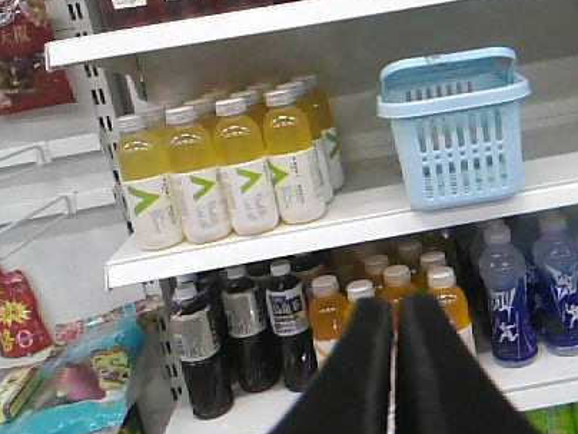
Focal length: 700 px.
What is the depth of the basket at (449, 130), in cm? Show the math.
True size: about 16.5 cm
Edge pixels: (394, 138), (521, 120)
Size in pixels = sqrt((521 - 394)^2 + (138 - 120)^2) = 128 px
Depth = focal length * true size / size in pixels = 700 * 16.5 / 128 = 90.2 cm
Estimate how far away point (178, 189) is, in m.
0.945
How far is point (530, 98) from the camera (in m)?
1.281
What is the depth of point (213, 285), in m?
1.132
